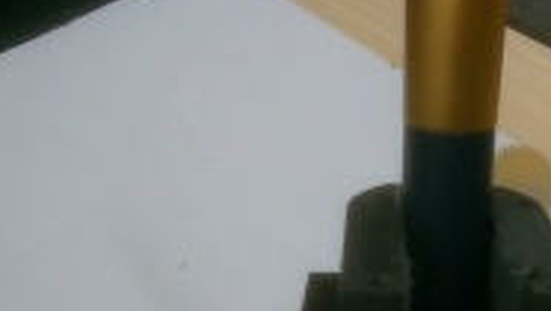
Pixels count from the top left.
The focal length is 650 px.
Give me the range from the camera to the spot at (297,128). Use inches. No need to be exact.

roughly 14 in

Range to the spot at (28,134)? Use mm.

roughly 384 mm

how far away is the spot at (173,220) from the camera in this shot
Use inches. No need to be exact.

roughly 13 in

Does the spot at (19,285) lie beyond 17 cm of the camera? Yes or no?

yes

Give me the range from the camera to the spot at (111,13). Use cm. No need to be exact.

roughly 47 cm

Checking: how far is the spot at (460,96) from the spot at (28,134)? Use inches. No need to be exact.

roughly 13 in

